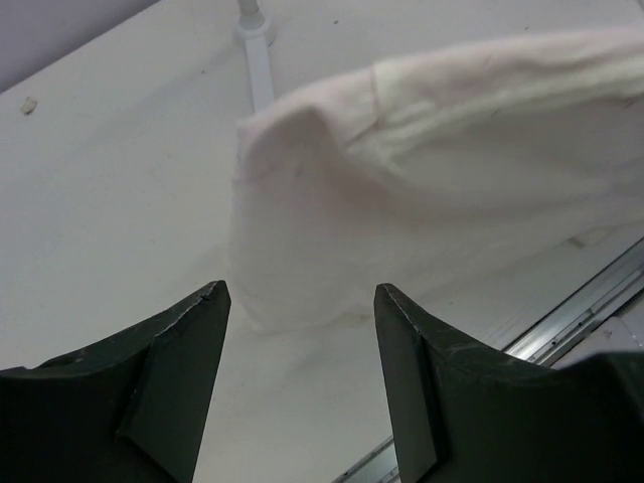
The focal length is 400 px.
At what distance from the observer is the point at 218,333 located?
138mm

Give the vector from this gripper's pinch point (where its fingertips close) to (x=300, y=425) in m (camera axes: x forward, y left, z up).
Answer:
(0.270, 0.010, -0.175)

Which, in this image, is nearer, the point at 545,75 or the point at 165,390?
the point at 165,390

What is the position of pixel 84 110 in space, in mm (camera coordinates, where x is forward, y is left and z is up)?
(568, 335, 196)

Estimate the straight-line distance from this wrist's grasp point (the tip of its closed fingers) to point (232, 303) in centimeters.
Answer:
33.1

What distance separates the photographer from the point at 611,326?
1.374 feet

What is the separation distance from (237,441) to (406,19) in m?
0.597

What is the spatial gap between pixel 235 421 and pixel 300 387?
3.07 inches

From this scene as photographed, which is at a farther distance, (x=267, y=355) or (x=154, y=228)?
(x=154, y=228)

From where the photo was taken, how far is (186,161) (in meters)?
0.528

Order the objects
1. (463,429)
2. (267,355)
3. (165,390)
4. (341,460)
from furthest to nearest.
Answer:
(267,355) > (341,460) > (165,390) > (463,429)

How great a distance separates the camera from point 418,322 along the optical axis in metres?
0.101

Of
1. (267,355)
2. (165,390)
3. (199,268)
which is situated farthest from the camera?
(199,268)

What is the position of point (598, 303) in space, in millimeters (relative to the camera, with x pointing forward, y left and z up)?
(432, -314, -64)

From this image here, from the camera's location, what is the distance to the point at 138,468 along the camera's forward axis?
0.264ft

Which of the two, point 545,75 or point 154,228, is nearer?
point 545,75

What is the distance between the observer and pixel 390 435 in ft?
1.343

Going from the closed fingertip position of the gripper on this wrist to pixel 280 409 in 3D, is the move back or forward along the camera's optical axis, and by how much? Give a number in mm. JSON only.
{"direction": "forward", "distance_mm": 276}

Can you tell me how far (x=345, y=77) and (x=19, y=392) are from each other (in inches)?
4.51

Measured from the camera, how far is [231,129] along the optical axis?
53.5cm

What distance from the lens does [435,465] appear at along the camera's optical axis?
7.6 cm

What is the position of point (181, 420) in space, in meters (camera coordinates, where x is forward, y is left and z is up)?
(0.101, 0.034, -0.045)

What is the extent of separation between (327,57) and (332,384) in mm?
438

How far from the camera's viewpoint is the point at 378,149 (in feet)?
0.447

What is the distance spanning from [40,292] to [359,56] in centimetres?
52.5

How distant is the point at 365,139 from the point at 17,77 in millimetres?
698

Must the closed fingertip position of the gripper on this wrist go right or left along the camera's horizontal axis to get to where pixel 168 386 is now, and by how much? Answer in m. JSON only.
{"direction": "left", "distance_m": 0.029}
